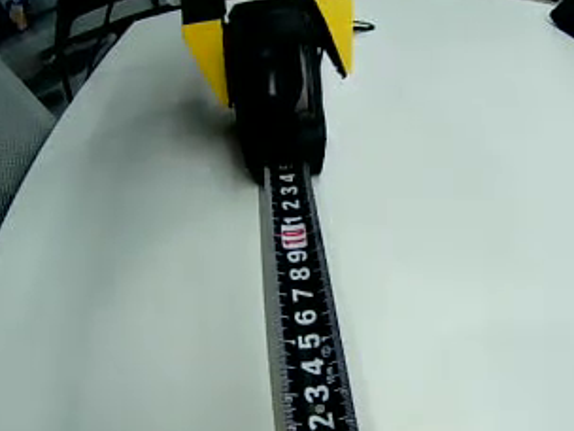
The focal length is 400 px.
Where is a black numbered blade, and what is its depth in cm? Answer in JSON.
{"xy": [312, 373], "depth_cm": 13.0}
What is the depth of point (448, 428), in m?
0.13
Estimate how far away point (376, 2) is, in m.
0.41
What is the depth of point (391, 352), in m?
0.15
